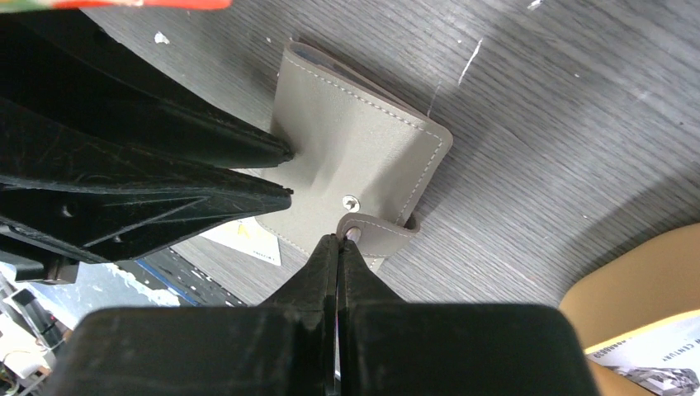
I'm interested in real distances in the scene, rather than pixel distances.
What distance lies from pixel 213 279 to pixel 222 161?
0.615 feet

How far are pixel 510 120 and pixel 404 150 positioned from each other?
1.58 inches

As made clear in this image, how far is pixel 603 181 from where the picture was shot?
0.13 m

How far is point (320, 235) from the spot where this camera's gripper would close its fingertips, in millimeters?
34

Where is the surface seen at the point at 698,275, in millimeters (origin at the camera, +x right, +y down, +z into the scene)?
(101, 21, 101)

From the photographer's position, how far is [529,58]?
0.384 ft

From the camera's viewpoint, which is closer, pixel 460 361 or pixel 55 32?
pixel 460 361

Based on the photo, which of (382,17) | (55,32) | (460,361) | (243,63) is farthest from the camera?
(243,63)

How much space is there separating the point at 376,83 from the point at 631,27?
8.3 centimetres

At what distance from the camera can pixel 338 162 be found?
0.15 metres

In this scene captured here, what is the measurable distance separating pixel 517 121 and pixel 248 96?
0.406 ft

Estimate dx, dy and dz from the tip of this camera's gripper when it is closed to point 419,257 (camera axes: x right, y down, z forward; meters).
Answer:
(0.042, 0.011, 0.041)

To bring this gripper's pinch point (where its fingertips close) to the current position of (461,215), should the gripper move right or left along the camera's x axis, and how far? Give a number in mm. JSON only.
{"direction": "right", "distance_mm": 56}

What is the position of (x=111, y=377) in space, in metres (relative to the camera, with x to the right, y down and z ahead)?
(-0.020, 0.015, 0.030)

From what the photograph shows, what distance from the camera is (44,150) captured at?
0.09 metres

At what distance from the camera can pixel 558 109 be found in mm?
122

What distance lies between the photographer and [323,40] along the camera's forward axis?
0.14 meters

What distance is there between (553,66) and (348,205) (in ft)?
0.31

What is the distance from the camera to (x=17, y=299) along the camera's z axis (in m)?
0.67

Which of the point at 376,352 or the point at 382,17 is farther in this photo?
the point at 382,17

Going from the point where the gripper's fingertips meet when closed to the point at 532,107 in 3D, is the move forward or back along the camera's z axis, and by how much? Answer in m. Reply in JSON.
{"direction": "back", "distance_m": 0.024}

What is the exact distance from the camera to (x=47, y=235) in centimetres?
11.5

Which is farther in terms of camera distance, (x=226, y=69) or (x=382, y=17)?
(x=226, y=69)

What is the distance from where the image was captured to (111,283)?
43.2cm

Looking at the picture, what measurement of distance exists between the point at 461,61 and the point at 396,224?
0.07m

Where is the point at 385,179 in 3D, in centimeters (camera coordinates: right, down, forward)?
(1.6, -1.0, 14.8)

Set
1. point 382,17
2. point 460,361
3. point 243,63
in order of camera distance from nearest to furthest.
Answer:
point 460,361 → point 382,17 → point 243,63
